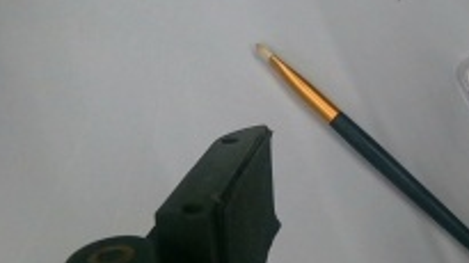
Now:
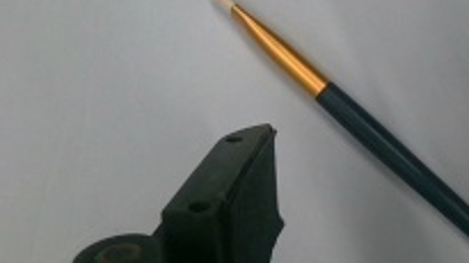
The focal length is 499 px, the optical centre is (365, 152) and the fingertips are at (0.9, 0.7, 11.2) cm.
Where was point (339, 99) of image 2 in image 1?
[347, 124]
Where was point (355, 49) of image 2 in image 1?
[359, 88]
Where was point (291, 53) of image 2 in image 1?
[313, 91]
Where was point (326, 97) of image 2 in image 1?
[337, 122]
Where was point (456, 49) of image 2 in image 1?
[431, 91]
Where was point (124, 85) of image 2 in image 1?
[186, 113]
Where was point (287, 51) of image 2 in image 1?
[310, 89]
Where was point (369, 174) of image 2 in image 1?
[370, 184]
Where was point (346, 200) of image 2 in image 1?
[353, 204]
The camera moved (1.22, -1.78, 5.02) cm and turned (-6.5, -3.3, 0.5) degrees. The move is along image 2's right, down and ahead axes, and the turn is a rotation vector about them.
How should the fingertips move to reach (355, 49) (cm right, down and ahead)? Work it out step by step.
Match in image 1: (359, 88)
Lens distortion: small
With the camera's turn undone = (359, 88) rotated by (6.5, 3.3, -0.5) degrees = (387, 29)
Parallax in x = 387 - 355 = 32 px
Pixels from centre = 387 - 365 = 22 px
Depth = (focal length · move right - pixels from centre · move ahead) / parallax = (499 · 1.22 - 22 · 5.02) / 32 = (608.78 - 110.44) / 32 = 498.34 / 32 = 15.6 cm
Right of the camera = (x - centre x) · depth / focal length = (355 - 365) · 15.6 / 499 = -0.3 cm
Down from the camera = (y - centre y) · depth / focal length = (49 - 152) · 15.6 / 499 = -3.2 cm
From the fingertips = (right, down, depth) - fingertips = (-0.3, -3.2, 15.6) - (0.9, 0.7, 11.2) = (-1.2, -3.9, 4.4) cm
Between the fingers? no
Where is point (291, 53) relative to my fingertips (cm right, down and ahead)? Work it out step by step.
Match in image 1: (313, 91)
Lens distortion: small
With the camera's turn undone = (313, 91) rotated by (6.5, 3.3, -0.5) degrees = (340, 33)
Parallax in x = 340 - 291 = 49 px
Pixels from centre = 340 - 365 = -25 px
Depth = (focal length · move right - pixels from centre · move ahead) / parallax = (499 · 1.22 - (-25) · 5.02) / 49 = (608.78 - (-125.5)) / 49 = 734.28 / 49 = 15.0 cm
Right of the camera = (x - centre x) · depth / focal length = (291 - 365) · 15.0 / 499 = -2.2 cm
Down from the camera = (y - centre y) · depth / focal length = (53 - 152) · 15.0 / 499 = -3.0 cm
From the fingertips = (right, down, depth) - fingertips = (-2.2, -3.0, 15.0) - (0.9, 0.7, 11.2) = (-3.1, -3.7, 3.8) cm
Between the fingers? no
